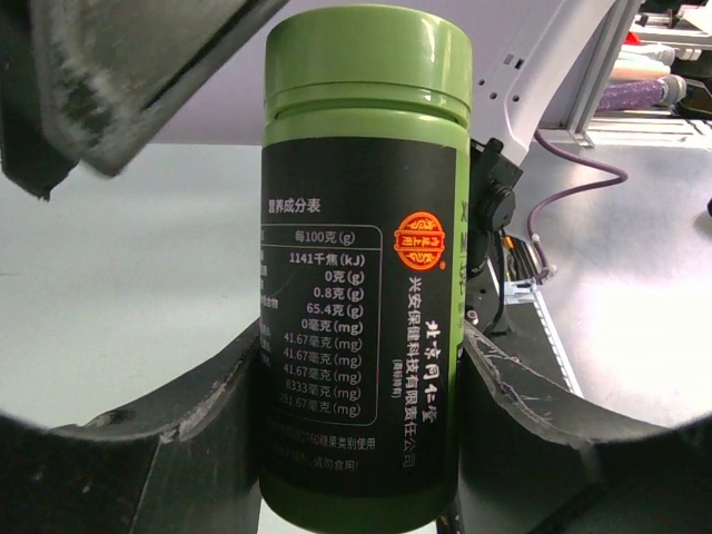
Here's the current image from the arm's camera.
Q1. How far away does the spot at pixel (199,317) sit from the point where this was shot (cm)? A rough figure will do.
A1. 45

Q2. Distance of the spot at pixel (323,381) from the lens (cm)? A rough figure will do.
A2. 10

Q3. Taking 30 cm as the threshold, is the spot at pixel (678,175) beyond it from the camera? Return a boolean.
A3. True

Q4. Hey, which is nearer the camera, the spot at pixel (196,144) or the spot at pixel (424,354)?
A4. spot at pixel (424,354)

